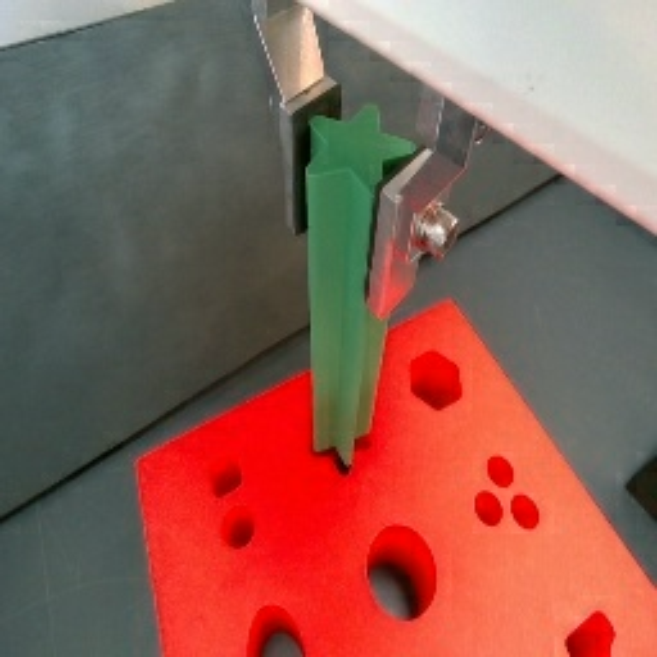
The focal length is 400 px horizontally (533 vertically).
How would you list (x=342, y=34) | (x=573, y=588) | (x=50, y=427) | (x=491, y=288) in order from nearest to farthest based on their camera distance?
1. (x=573, y=588)
2. (x=50, y=427)
3. (x=342, y=34)
4. (x=491, y=288)

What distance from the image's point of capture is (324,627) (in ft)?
0.636

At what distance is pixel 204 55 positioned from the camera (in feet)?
0.975

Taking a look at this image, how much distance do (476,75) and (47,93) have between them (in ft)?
0.958

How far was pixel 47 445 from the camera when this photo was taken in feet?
0.895

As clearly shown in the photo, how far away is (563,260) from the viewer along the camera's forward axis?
39.3 cm

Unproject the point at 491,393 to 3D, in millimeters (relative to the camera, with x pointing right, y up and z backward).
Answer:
(110, -30, -258)

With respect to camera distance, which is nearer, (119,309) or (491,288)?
(119,309)

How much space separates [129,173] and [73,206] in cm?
4.1

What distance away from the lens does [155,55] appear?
0.933ft

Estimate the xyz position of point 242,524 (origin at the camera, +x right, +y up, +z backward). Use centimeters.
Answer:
(-4.5, -8.3, -22.9)

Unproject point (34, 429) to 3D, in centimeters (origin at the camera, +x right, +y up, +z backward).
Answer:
(-19.4, -5.0, -26.9)

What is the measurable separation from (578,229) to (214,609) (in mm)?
430

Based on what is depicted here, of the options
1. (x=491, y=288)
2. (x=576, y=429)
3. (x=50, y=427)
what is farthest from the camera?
(x=491, y=288)

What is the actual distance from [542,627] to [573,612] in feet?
0.057

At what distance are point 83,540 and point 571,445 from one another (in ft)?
1.138

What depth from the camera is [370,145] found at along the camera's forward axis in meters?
0.119

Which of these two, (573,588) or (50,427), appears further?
(50,427)

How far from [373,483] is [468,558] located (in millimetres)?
57

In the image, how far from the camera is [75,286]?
274 mm

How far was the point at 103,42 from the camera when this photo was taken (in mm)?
271

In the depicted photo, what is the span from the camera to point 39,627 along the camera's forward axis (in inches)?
9.42

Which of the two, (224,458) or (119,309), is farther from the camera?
(119,309)
